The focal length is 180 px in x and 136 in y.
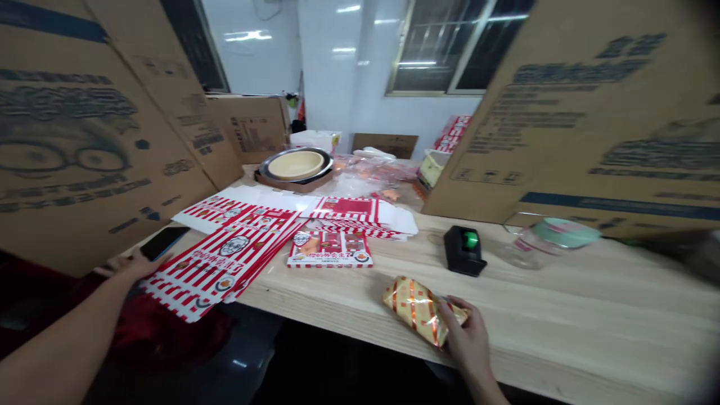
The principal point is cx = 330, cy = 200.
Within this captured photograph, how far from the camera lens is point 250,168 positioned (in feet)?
3.37

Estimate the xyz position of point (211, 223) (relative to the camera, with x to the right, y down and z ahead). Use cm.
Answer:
(-38.1, 9.6, 56.7)

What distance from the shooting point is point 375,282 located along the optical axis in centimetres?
39.6

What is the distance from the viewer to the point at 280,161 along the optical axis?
0.84 m

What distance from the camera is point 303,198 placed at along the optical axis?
0.67 metres

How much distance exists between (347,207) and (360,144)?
5.678 feet

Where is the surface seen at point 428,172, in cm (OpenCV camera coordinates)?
(35.9, -13.8, 64.7)

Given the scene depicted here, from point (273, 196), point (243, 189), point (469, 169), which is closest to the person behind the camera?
point (469, 169)

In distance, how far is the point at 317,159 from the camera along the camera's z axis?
81.1cm

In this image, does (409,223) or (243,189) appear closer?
(409,223)

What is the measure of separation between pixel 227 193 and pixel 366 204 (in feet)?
1.87

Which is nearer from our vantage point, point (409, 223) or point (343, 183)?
point (409, 223)

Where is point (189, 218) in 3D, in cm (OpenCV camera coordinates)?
(-46.5, 7.6, 58.5)

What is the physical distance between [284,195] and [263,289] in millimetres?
439

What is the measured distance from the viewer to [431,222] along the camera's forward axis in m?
0.60

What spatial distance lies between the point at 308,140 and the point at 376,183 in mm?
483

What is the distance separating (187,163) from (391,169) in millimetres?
857

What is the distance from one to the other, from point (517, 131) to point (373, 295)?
1.901 feet

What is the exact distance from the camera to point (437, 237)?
0.54 m

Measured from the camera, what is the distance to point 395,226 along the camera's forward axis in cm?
50.2

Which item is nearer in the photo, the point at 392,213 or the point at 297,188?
the point at 392,213

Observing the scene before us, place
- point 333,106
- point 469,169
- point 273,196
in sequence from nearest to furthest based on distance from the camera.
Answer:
1. point 469,169
2. point 273,196
3. point 333,106

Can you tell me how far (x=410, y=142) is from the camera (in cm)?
216.0
